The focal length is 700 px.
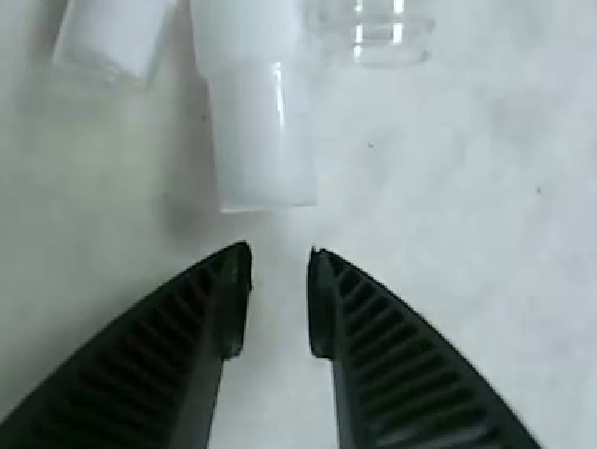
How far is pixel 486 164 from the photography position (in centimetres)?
14.6

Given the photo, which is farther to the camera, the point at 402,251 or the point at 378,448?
the point at 402,251

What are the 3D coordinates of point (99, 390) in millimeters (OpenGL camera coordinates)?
(-28, -23, -99)

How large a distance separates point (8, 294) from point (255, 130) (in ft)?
0.184

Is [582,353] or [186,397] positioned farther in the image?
[582,353]

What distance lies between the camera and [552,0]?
0.147m

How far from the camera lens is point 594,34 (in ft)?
0.488

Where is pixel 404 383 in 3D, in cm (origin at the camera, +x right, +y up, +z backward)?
(1.5, -2.2, -9.8)

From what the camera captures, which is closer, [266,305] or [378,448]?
[378,448]

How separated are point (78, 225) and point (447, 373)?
7.5 cm

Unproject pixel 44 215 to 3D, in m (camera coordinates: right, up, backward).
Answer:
(-0.048, 0.002, -0.133)

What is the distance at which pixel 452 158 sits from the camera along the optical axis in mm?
145

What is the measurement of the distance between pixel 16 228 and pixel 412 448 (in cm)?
8.6

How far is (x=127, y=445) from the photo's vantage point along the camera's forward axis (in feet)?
0.291

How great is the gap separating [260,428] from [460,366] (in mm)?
54

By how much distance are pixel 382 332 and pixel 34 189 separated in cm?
7.1

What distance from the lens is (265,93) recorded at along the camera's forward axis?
0.122 metres

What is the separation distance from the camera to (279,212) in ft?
0.460

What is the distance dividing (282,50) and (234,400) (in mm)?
68

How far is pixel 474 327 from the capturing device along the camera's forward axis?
0.146 meters

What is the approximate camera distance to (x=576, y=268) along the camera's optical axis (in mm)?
149
